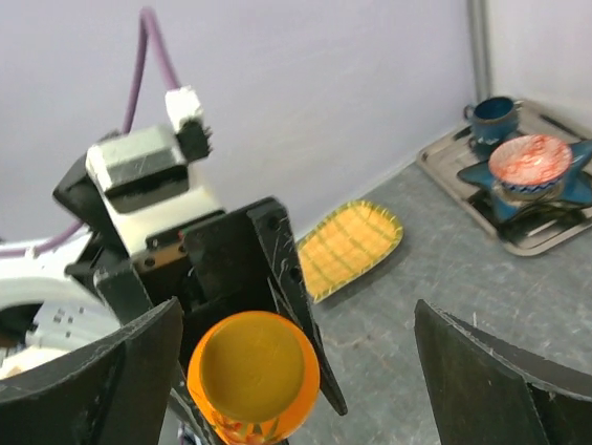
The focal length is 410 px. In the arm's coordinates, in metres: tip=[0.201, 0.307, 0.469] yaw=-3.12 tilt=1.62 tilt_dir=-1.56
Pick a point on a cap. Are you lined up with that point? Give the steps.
Cap: at (251, 363)
Spot straight below the gripper: below the picture
Gap right in the picture ≈ -0.025 m
Gap up in the picture ≈ -0.009 m (as if seen from straight overhead; perspective puts the point's pixel above the landing spot)
Picture right, in the arm's axes = (cos(yaw), sin(yaw)) = (cos(-3.12), sin(-3.12)) = (-1.000, -0.022)
Picture up, in the arm's axes = (-sin(yaw), cos(yaw)) = (0.022, -1.000)
Move = gap right × picture right + gap up × picture up = -0.025 × (-1.000, -0.022) + (-0.009) × (0.022, -1.000) = (0.025, 0.010) m
Goal = tip + move = (0.201, 0.307) + (0.025, 0.010) = (0.226, 0.317) m
Distance to move = √(0.025² + 0.010²) = 0.027 m
Lined up (within 0.02 m)? 0.027 ≥ 0.02, so no
